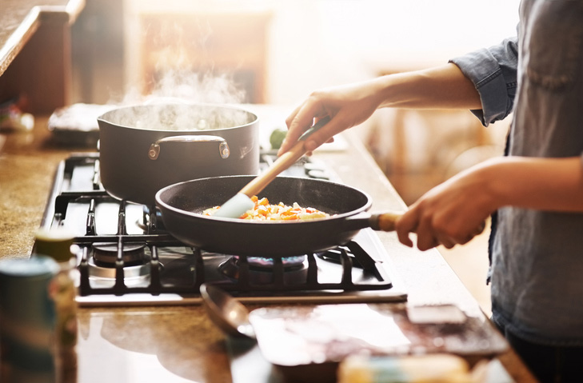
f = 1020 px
Which lies at the greater depth: the point at [0, 180] or the frying pan at [269, 233]?
Answer: point at [0, 180]
How far is the large cooking pot at [173, 146] from me, looking through this camera (centimetres)?
Answer: 148
Estimate how far from the lens the point at [177, 187] is. Answer in centimetres.
Answer: 145
Please report the distance between the lens and the gas stove. Answer in centimetres.
Answer: 140
Now find how far the gas stove at [179, 267] is from the large cooking pot at [173, 146]. Answer in centimetres.
Answer: 19
Depth reading at the point at [217, 146] (centimetres)?
Answer: 149
How far is the frying pan at [269, 233] to the point at [0, 180] (centimetres)?
Answer: 76
How far off is the point at [121, 155] from whoever took this picture (centimetres)?
Answer: 150
